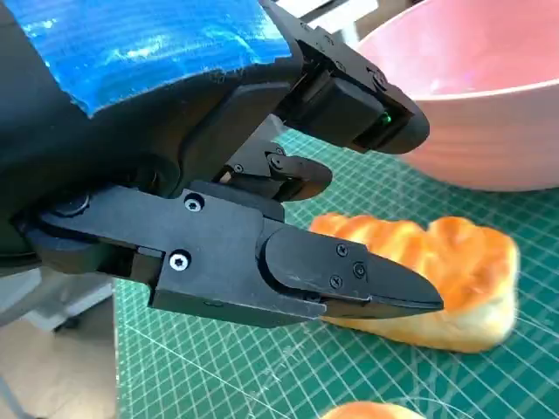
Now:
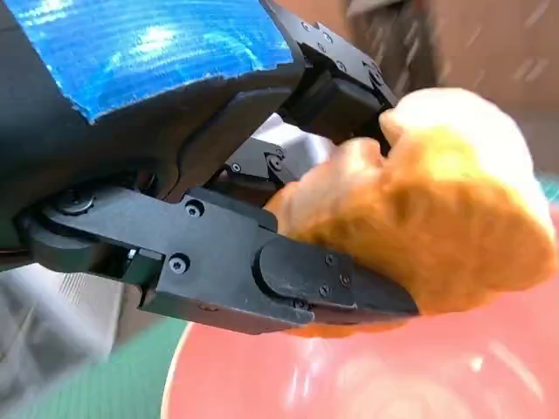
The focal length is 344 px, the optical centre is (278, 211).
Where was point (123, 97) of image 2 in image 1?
moved
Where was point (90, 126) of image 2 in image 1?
on the gripper
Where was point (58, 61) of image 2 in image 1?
moved
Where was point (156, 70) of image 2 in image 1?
moved
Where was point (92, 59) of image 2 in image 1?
moved
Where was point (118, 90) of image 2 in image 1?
moved
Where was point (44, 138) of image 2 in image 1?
on the gripper
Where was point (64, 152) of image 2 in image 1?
on the gripper
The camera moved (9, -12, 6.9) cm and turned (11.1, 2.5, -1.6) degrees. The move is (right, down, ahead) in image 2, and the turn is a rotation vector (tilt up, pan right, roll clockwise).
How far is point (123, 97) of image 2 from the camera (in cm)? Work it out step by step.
Match in image 1: it moved, so can't triangulate
Depth by eye: about 5.3 cm
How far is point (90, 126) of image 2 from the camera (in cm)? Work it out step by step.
Match in image 1: it moves with the camera, so can't triangulate
Depth by eye: about 5.2 cm
